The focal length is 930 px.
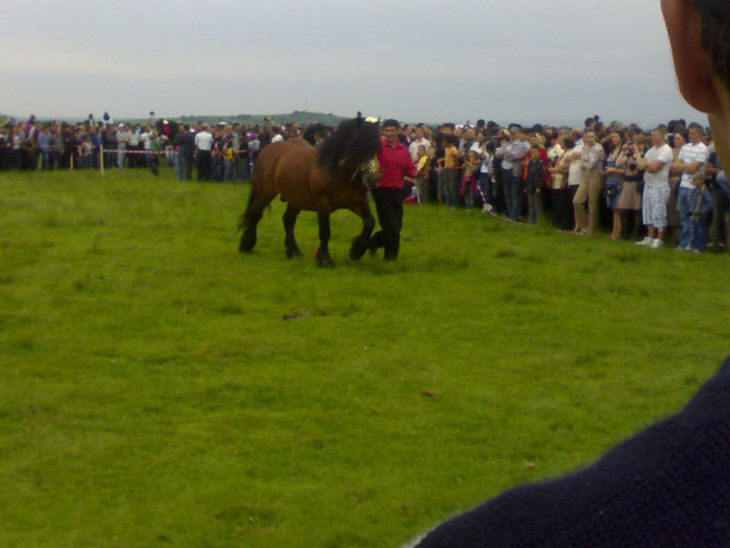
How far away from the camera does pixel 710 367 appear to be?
7191 mm

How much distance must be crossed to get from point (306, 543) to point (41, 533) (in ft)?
4.06

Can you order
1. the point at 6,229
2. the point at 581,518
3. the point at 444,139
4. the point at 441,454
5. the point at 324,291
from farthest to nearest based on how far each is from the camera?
the point at 444,139, the point at 6,229, the point at 324,291, the point at 441,454, the point at 581,518

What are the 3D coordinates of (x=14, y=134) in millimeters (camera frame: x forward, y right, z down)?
(31203, -11786, -4693)

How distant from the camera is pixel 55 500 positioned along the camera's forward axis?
15.4 feet

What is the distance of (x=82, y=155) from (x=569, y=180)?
23.7 meters

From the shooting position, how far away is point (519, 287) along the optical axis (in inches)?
414

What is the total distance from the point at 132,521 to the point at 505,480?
1.91m

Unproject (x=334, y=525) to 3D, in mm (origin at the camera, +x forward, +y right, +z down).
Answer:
(4402, -146, 1191)

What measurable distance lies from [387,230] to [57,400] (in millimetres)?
6266

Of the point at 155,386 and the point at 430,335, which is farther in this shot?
the point at 430,335

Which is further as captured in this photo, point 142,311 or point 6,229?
point 6,229

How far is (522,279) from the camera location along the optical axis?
10797 millimetres

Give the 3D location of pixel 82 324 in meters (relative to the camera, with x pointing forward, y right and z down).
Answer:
(8.77, -2.66, 0.47)

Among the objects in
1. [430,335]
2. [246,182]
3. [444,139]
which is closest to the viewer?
[430,335]

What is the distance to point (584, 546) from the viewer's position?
63 centimetres

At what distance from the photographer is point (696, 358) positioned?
7.44 meters

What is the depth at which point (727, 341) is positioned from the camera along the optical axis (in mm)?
8039

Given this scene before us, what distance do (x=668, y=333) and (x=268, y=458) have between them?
14.6 ft

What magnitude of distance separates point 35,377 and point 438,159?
525 inches

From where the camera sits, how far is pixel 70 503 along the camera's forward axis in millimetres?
4652

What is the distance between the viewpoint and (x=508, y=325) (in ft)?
28.6

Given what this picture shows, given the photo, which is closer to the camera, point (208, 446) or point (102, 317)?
point (208, 446)
